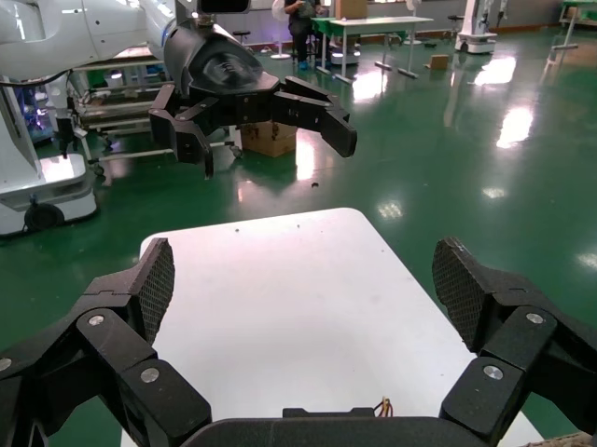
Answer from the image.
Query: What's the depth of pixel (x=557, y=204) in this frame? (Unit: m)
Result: About 2.47 meters
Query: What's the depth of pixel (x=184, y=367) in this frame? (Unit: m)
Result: About 0.65 meters
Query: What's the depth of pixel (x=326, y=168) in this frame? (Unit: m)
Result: About 2.87 meters
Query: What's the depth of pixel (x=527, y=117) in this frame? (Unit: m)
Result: About 3.69 meters
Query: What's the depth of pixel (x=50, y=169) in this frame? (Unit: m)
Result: About 2.21 meters
